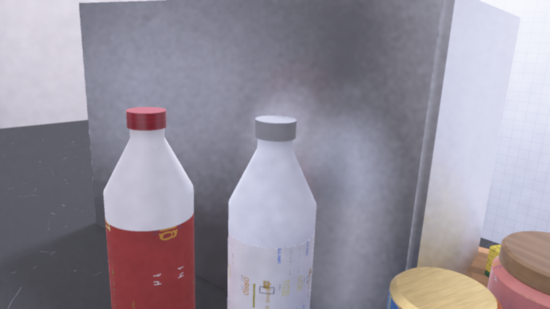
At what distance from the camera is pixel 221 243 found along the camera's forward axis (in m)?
0.453

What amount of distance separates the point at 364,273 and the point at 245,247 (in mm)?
112

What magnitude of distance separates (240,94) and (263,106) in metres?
0.029

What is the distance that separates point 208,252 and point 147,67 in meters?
0.218

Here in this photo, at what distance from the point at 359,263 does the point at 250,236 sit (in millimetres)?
109

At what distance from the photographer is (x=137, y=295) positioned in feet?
1.081

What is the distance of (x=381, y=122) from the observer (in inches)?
12.49

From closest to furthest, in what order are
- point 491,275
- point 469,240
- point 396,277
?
point 396,277 < point 491,275 < point 469,240

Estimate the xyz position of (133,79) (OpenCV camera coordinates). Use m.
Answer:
(-0.165, -0.088, 0.492)

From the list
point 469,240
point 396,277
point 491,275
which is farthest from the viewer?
point 469,240

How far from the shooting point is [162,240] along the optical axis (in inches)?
12.69

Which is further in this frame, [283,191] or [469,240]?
[469,240]

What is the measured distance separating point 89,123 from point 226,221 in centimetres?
26.1

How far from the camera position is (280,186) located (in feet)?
0.970

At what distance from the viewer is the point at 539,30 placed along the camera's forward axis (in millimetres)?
813

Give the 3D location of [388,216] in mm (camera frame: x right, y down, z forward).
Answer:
(88, 48, 328)

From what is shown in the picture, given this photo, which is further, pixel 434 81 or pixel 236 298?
pixel 236 298

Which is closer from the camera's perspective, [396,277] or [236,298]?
[396,277]

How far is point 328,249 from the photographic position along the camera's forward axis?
1.212 feet

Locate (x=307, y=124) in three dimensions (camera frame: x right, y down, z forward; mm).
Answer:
(28, -26, 358)

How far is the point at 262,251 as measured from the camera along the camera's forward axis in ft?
0.976

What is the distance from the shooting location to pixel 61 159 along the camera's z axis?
0.915 meters

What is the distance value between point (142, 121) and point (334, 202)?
0.167 metres
